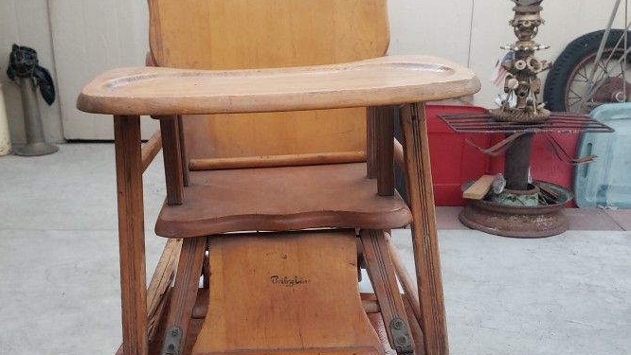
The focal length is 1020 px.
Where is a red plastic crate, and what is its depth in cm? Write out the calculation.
Location: (478, 164)
Edge pixels: (430, 152), (574, 154)
Size in pixels = √((574 - 430)² + (154 - 152)²) = 144 px
Actual size ≈ 64.1 cm
Depth = focal length × actual size / size in pixels = 1020 × 64.1 / 144 = 454.0 cm
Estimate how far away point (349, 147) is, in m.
2.945
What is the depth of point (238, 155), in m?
2.961
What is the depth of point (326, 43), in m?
2.851
